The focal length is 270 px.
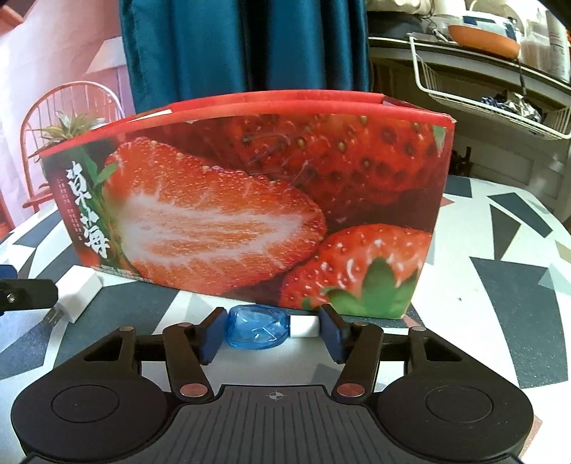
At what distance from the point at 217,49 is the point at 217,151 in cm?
38.6

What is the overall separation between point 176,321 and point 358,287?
0.124m

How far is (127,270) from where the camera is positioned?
0.203 meters

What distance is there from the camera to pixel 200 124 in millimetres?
117

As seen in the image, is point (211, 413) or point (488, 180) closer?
point (211, 413)

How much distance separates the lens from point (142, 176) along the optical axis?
0.143 meters

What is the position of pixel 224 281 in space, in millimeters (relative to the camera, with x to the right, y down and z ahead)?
(-33, 21, 175)

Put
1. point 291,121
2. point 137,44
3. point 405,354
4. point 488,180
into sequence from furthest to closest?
point 488,180 → point 137,44 → point 291,121 → point 405,354

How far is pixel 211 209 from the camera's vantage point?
144 millimetres

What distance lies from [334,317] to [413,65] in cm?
62.6

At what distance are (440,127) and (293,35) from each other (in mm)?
397

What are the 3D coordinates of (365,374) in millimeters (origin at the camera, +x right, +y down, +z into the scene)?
(24, 33, 62)

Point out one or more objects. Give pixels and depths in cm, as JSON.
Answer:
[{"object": "white cap", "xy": [303, 327], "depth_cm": 14.1}, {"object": "small blue translucent bottle", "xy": [255, 331], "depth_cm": 13.5}]

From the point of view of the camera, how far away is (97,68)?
1.965 feet

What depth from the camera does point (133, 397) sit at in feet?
0.162

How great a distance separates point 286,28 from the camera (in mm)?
333

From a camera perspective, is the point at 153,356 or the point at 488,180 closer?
the point at 153,356

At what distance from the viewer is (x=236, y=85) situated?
41.0cm
